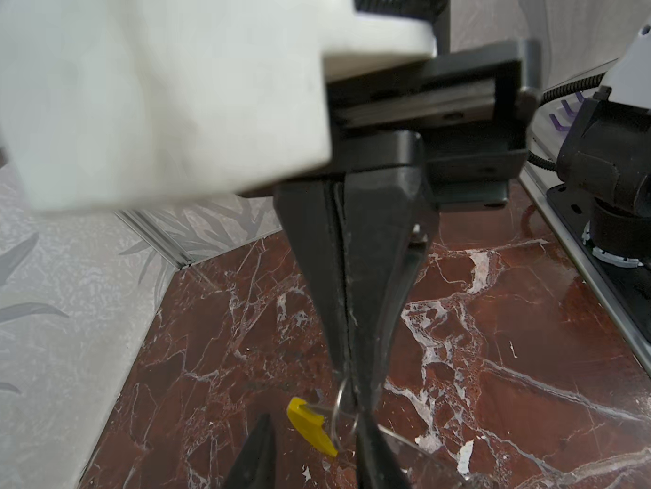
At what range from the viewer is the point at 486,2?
463mm

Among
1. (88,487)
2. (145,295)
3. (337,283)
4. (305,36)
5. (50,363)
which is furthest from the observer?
(145,295)

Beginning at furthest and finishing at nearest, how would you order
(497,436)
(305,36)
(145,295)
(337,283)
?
1. (145,295)
2. (497,436)
3. (337,283)
4. (305,36)

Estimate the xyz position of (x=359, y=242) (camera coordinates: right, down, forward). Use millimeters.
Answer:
(10, 0, 93)

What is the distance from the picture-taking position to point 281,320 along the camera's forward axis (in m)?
0.484

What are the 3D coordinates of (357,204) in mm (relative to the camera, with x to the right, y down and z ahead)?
(9, -11, 91)

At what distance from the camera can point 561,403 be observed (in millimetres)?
272

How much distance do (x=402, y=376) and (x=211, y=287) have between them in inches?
16.88

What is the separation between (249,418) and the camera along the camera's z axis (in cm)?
40.0

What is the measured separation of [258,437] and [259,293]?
1.583 feet

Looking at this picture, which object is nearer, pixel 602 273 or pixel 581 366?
pixel 581 366

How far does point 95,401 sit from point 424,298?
1.937 ft

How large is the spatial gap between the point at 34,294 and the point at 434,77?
0.687m

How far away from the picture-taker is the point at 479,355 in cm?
32.6

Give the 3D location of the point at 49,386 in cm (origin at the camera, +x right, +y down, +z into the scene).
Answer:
(-45.0, 21.6, 49.6)

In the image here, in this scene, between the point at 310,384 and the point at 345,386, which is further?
the point at 310,384

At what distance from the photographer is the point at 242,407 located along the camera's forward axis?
415 mm

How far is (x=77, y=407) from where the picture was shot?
1.710 feet

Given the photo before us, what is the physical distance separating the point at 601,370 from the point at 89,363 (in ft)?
2.396

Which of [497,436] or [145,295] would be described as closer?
[497,436]

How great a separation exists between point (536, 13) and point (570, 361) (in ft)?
1.493

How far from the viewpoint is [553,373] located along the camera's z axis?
28.8 centimetres

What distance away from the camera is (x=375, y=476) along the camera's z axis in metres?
0.068
